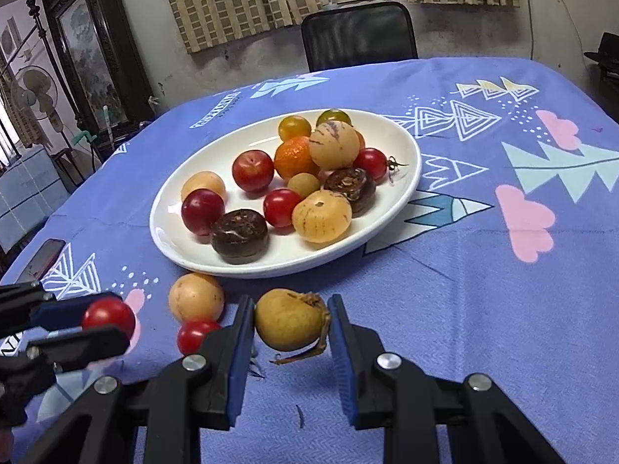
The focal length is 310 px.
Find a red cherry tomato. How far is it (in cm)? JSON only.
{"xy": [253, 166], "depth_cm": 27.3}
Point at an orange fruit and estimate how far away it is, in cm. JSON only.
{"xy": [292, 157], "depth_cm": 26.5}
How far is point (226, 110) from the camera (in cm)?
57.6
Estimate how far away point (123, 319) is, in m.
0.128
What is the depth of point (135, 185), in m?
0.420
